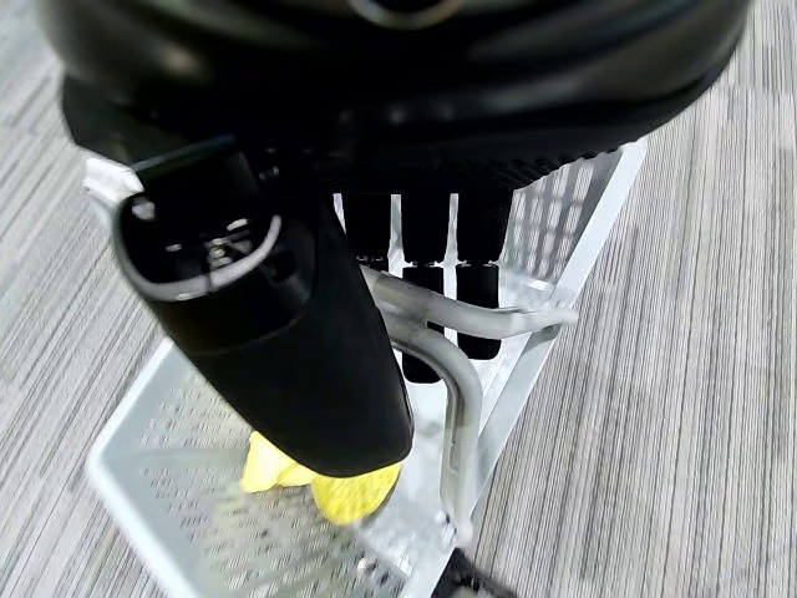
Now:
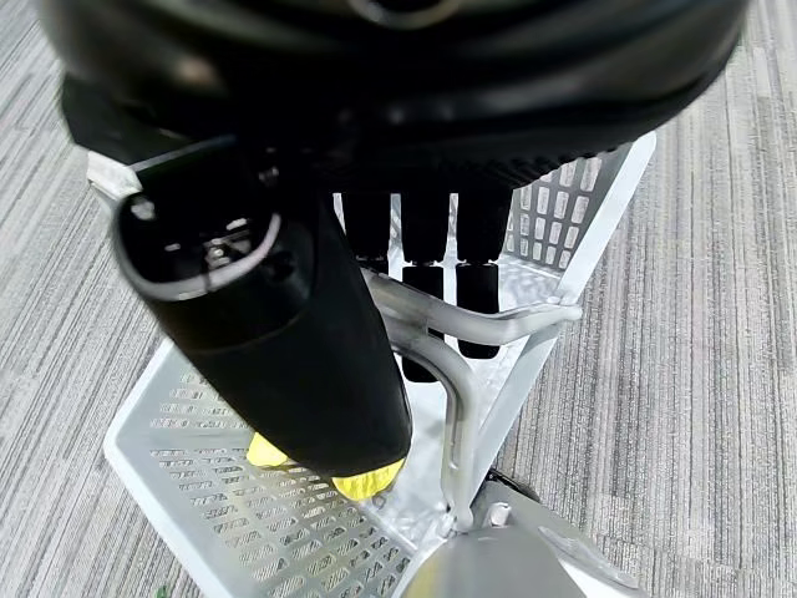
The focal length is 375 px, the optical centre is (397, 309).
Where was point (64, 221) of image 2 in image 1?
[65, 231]
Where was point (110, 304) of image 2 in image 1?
[99, 321]
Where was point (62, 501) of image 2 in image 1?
[34, 520]
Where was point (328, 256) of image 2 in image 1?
on the gripper
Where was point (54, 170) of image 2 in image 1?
[61, 178]
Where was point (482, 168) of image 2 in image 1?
on the gripper
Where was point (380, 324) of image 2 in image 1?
on the gripper
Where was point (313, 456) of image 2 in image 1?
on the gripper
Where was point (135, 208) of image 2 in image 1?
on the gripper
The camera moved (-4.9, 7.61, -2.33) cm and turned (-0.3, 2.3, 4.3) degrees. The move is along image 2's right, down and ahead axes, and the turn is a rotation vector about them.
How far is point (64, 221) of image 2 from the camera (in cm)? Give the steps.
Match in image 1: (65, 231)
Lens distortion: small
With the camera's turn undone = (65, 231) rotated by (0.3, -2.3, -4.3) degrees = (32, 253)
Disparity in x = 32 − 64 = -32 px
Pixels from centre = 32 − 397 = -365 px
Depth = (focal length × move right − pixels from centre × move ahead) / disparity = (375 × (-4.9) − (-365) × (-2.33)) / (-32) = (-1837.5 − 850.45) / (-32) = -2687.95 / (-32) = 84.0 cm
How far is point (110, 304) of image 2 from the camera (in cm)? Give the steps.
Match in image 1: (99, 321)
Lens distortion: small
With the camera's turn undone = (99, 321) rotated by (0.3, -2.3, -4.3) degrees = (75, 343)
Disparity in y = 343 − 304 = 39 px
Pixels from centre = 343 − 309 = 34 px
Depth = (focal length × move down − pixels from centre × move ahead) / disparity = (375 × 7.61 − 34 × (-2.33)) / 39 = (2853.75 − (-79.22)) / 39 = 2932.97 / 39 = 75.2 cm
